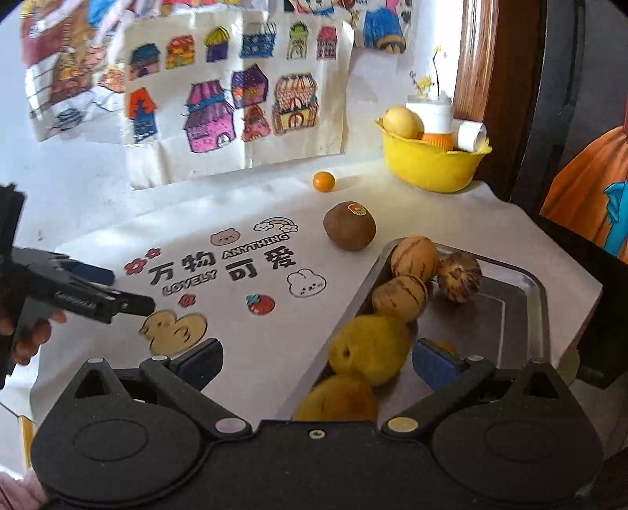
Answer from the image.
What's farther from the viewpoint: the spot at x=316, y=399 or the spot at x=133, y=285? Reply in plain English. the spot at x=133, y=285
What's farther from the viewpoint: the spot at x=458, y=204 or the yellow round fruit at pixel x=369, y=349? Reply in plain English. the spot at x=458, y=204
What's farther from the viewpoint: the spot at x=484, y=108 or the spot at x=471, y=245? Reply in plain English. the spot at x=484, y=108
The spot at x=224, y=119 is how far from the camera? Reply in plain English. The spot at x=224, y=119 sits about 38.2 cm away.
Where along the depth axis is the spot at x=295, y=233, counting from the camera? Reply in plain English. Roughly 37.4 cm from the viewpoint.
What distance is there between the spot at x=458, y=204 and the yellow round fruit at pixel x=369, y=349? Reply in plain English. About 36.3 cm apart.
